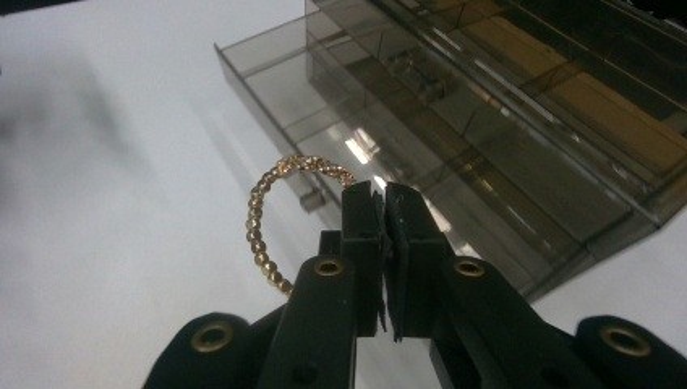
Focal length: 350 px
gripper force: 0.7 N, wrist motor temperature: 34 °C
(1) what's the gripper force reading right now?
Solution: the gripper force is 0.7 N.
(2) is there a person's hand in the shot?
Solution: no, there's no hand in view.
(3) Distance of point <94, 268> from the lens? A rough figure will do. Spell it out.
Solution: two hundred four millimetres
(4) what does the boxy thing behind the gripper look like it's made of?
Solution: tinted clear plastic
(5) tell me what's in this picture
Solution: a black gripper is in front of a beaded gold bracelet, with a see-through smoky drawer unit behind it on a white surface.
